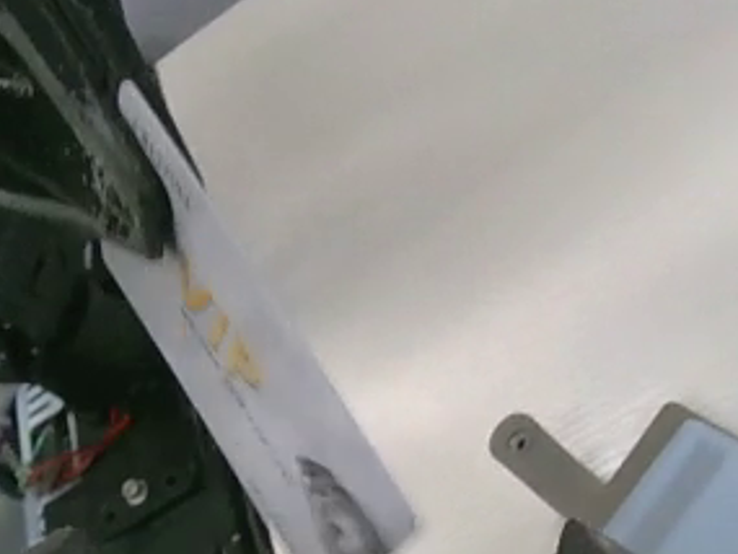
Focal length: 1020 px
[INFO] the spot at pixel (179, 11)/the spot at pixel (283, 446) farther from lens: spot at pixel (179, 11)
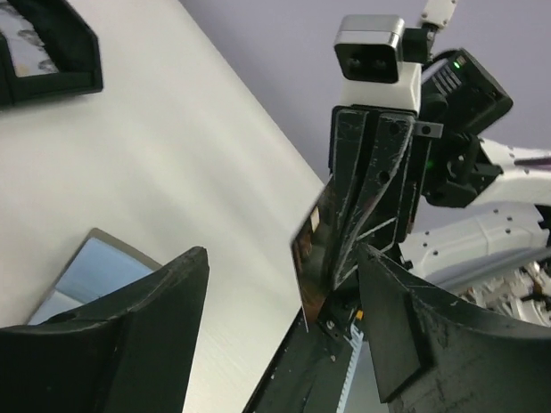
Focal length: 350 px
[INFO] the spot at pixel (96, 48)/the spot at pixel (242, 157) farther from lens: spot at pixel (242, 157)
